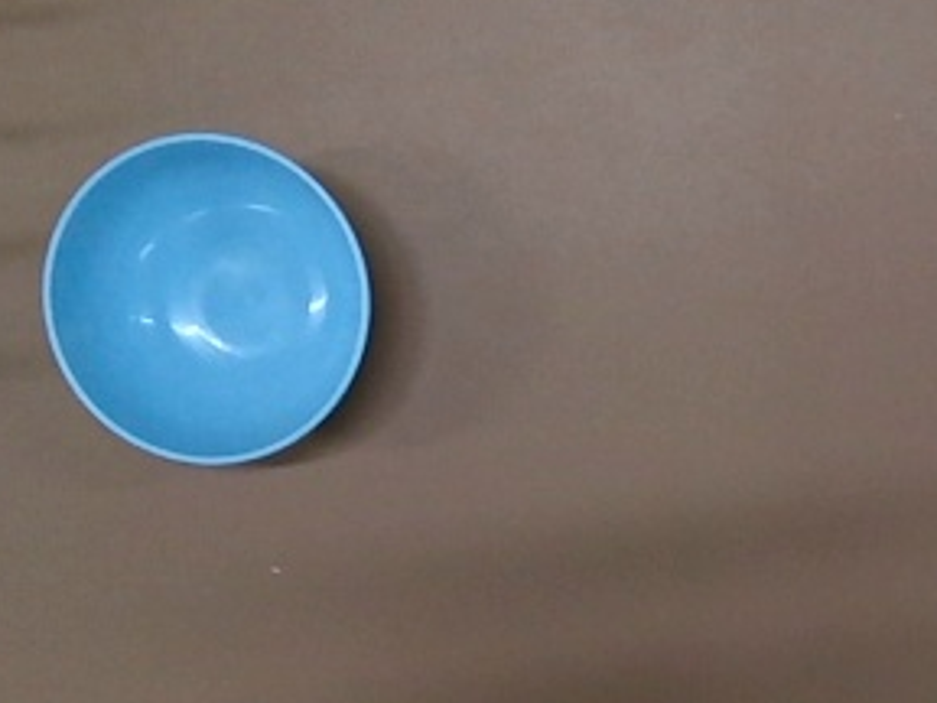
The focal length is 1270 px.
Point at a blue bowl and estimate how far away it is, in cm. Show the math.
Position in the image: (203, 278)
Endpoints: (88, 181), (323, 416)
Apparent size = sqrt((323 - 88)^2 + (416 - 181)^2) = 332 px
Real size: about 13.3 cm
Depth = focal length * real size / apparent size = 1270 * 13.3 / 332 = 50.9 cm
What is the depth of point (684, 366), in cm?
55.9
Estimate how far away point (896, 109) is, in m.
0.546
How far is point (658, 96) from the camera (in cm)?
54.9
